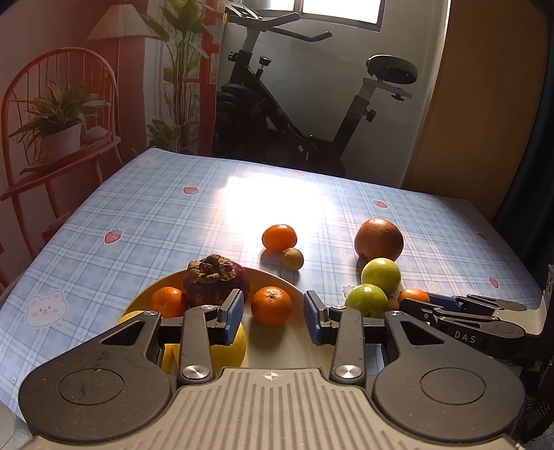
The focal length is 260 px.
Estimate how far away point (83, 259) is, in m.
0.267
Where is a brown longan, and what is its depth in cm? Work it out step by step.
Pixel: (292, 259)
Edges: (287, 270), (297, 249)
Apparent size = √((297 − 287)² + (270 − 249)²) = 23 px
Physical size ≈ 2.6 cm
Depth = focal length × physical size ÷ apparent size = 260 × 2.6 ÷ 23 = 29.4 cm
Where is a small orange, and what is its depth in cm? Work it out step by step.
Pixel: (271, 305)
Edges: (250, 306), (292, 306)
Apparent size = 292 − 250 = 42 px
Physical size ≈ 3.7 cm
Depth = focal length × physical size ÷ apparent size = 260 × 3.7 ÷ 42 = 22.9 cm
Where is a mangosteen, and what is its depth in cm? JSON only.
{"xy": [215, 278], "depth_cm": 20.6}
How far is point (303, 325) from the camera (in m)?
0.237
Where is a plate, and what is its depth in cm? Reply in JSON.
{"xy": [301, 350], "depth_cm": 22.2}
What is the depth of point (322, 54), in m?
1.037
